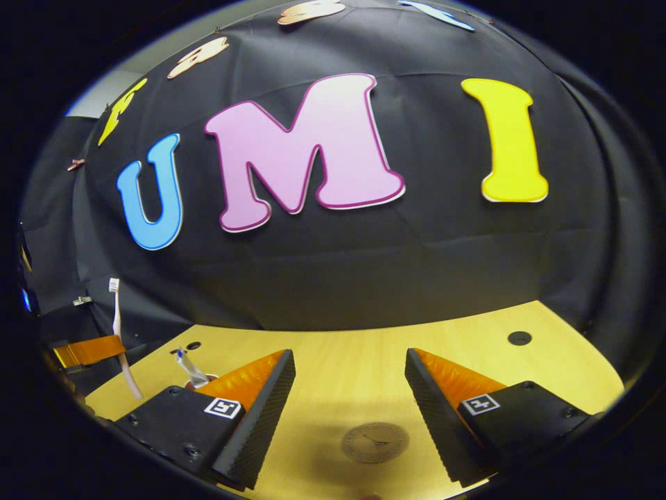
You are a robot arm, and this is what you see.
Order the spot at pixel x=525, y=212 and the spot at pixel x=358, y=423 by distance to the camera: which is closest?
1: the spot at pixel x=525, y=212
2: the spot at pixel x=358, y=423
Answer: 2
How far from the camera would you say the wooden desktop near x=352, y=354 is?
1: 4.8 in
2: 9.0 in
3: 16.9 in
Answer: 3
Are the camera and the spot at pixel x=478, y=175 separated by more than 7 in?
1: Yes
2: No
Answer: 1
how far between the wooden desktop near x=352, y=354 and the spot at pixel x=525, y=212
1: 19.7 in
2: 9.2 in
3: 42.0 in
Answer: 1
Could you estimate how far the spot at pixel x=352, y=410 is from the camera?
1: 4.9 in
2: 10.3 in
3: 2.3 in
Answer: 2
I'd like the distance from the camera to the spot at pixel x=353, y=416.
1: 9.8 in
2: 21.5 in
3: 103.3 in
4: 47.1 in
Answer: 1
